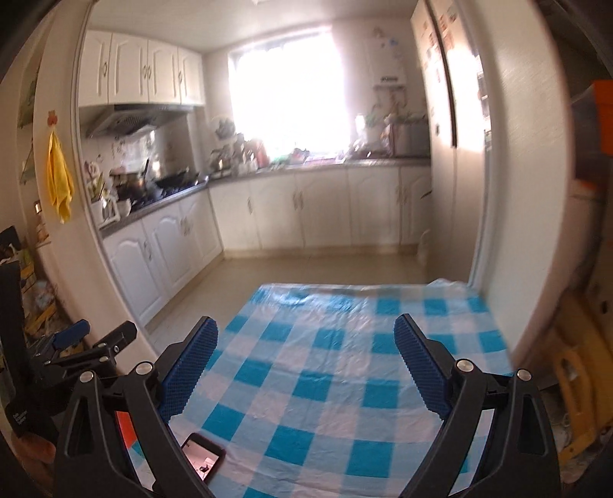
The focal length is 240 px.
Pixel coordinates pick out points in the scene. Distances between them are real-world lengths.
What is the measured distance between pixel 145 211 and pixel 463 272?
1810mm

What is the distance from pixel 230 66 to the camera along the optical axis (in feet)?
5.941

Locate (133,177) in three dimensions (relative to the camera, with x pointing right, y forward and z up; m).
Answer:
(-1.280, 1.309, 0.560)

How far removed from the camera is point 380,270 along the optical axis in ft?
5.518

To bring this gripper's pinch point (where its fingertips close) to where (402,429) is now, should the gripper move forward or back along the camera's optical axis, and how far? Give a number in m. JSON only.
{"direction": "forward", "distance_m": 0.111}

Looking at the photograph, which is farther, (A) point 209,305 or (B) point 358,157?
(B) point 358,157

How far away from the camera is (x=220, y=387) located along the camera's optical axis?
13.43 inches

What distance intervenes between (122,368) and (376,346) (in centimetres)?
121.4

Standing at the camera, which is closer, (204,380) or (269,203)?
(204,380)

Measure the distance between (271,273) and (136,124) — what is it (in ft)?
5.722

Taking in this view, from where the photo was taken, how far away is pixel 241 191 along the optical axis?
1.919 metres

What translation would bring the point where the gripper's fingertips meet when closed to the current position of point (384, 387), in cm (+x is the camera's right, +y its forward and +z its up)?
(11.8, 18.4, -17.3)

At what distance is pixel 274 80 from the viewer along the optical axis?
6.242 feet

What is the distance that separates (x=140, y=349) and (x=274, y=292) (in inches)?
37.31

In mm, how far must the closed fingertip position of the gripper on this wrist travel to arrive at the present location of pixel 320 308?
409

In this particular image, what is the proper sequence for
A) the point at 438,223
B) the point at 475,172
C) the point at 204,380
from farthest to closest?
the point at 438,223
the point at 475,172
the point at 204,380

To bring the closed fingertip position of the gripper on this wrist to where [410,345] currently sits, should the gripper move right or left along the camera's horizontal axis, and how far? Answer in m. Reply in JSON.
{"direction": "right", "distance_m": 0.046}

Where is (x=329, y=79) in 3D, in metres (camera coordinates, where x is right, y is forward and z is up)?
(0.199, 1.799, 1.674)

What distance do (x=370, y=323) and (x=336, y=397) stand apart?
0.184 meters

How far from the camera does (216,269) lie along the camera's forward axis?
6.731 ft

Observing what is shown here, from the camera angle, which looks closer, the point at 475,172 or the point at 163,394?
the point at 163,394

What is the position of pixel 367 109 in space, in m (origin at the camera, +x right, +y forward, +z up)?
(0.546, 1.836, 1.336)

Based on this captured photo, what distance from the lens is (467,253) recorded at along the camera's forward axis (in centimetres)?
78.5

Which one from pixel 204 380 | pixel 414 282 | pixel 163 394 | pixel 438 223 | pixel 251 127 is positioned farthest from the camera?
pixel 251 127

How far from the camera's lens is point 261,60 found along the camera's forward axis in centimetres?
181.9

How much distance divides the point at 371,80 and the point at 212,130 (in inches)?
66.14

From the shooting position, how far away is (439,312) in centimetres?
44.5
